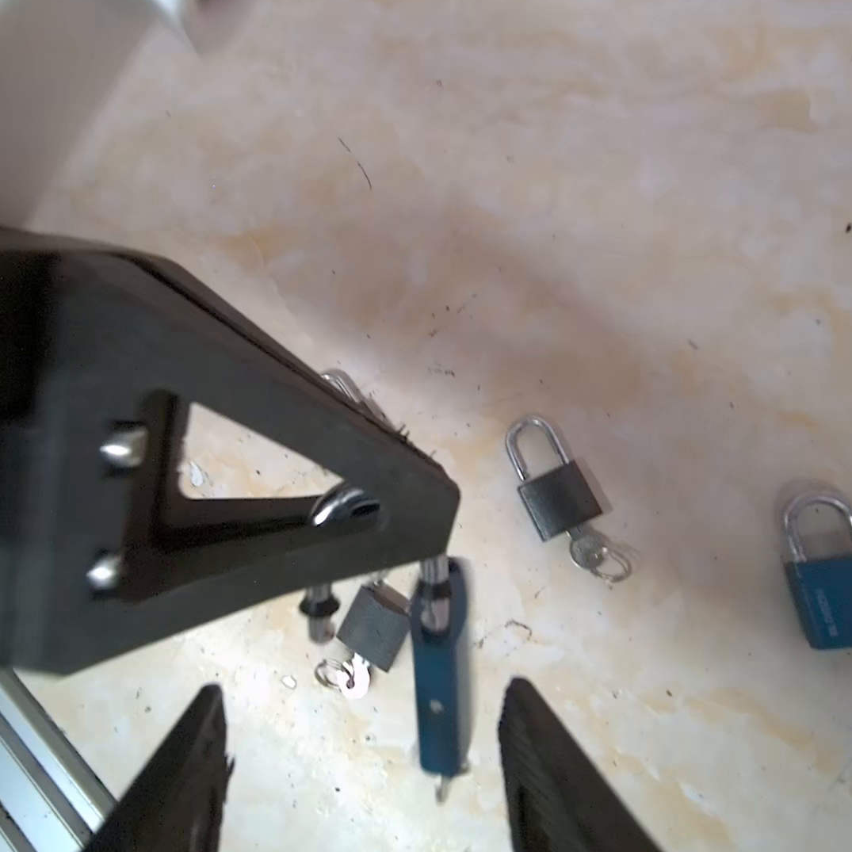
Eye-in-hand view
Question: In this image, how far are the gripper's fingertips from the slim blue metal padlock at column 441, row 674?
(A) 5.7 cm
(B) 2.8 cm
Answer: (B) 2.8 cm

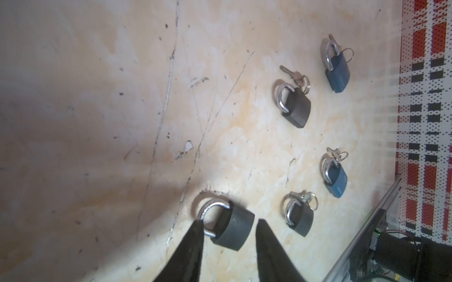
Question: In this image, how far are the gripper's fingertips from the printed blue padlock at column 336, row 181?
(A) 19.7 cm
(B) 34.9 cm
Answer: (A) 19.7 cm

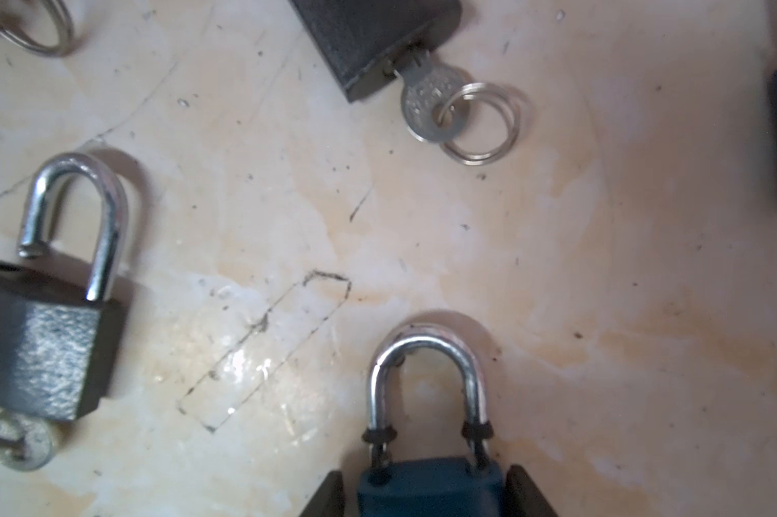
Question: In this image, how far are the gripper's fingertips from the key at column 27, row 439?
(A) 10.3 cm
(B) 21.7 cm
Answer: (A) 10.3 cm

